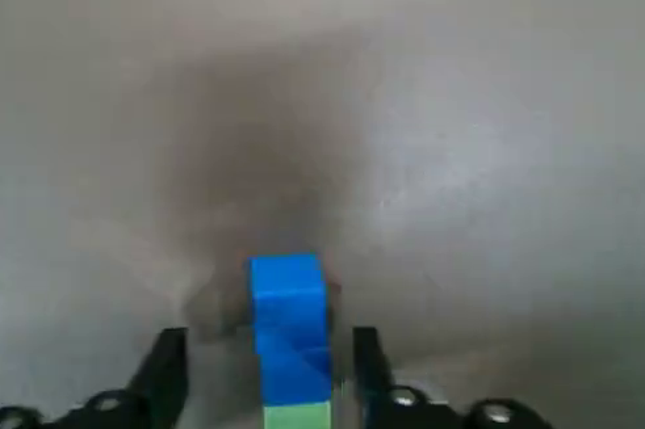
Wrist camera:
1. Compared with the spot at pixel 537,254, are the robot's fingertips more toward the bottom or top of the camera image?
bottom
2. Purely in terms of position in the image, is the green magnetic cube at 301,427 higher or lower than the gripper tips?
lower
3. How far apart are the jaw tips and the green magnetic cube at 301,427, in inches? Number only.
1.0
